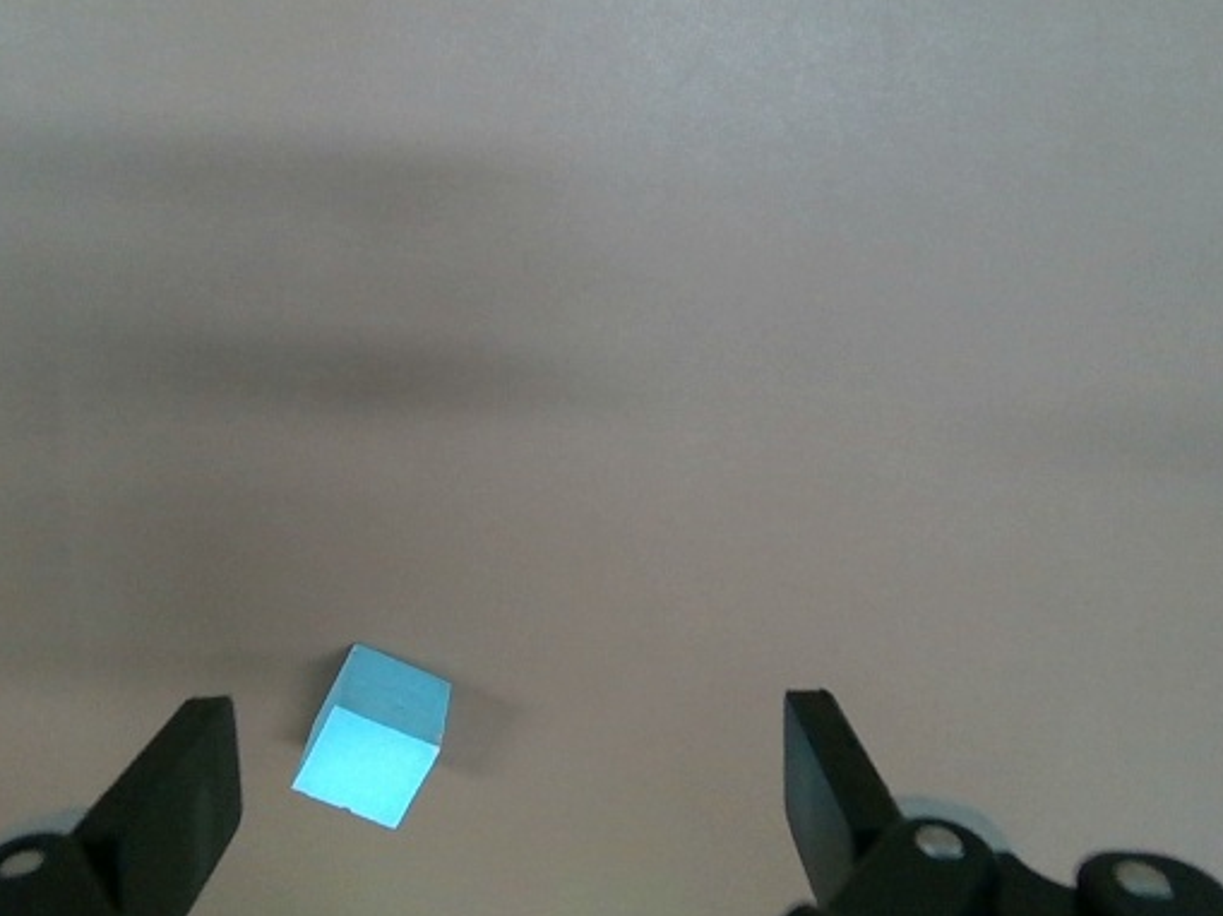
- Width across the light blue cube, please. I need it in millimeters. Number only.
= 64
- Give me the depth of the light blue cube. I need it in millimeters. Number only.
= 485
